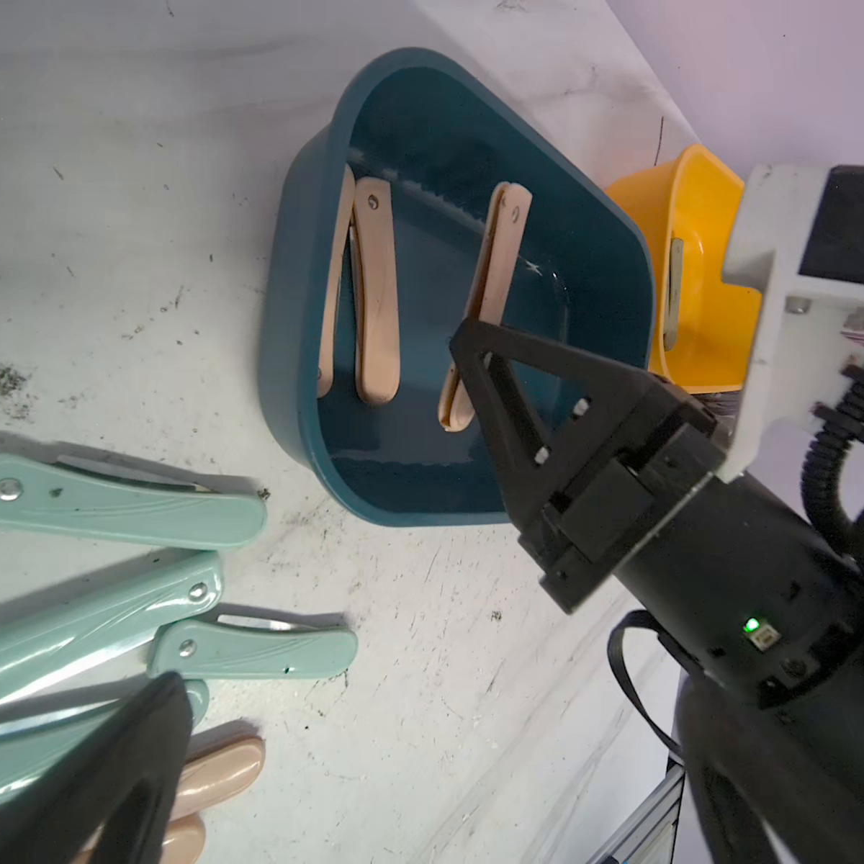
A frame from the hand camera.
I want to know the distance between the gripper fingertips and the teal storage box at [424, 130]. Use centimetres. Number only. 21
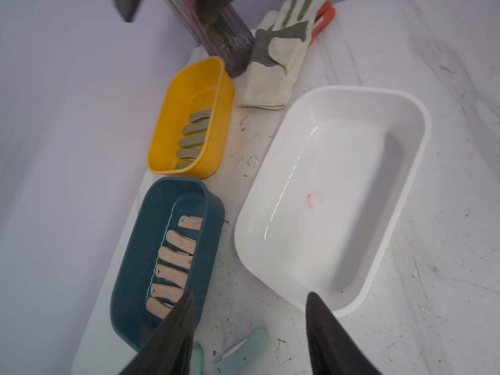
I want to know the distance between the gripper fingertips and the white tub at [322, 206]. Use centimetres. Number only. 23
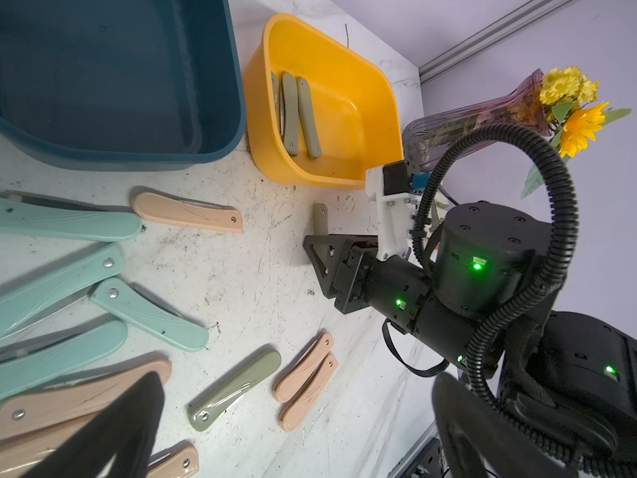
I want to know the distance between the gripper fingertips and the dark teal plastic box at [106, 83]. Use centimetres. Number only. 26
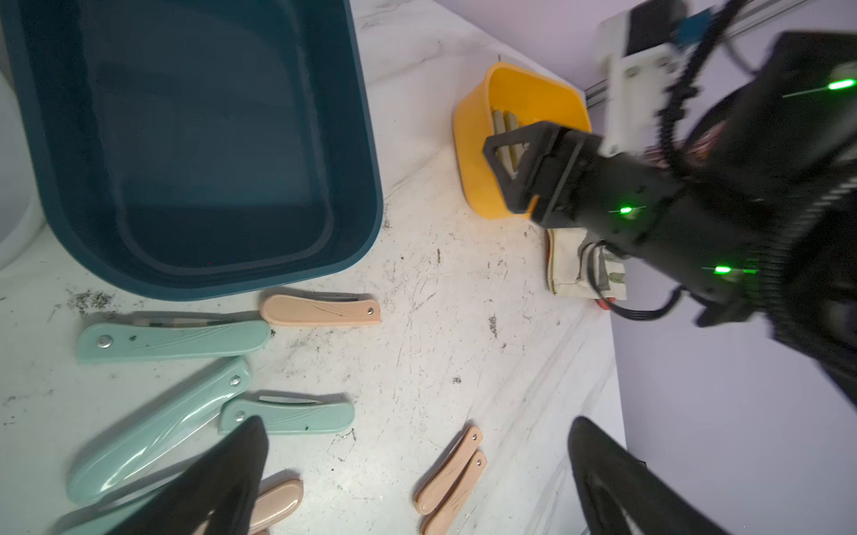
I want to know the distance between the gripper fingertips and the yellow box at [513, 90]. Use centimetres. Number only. 41
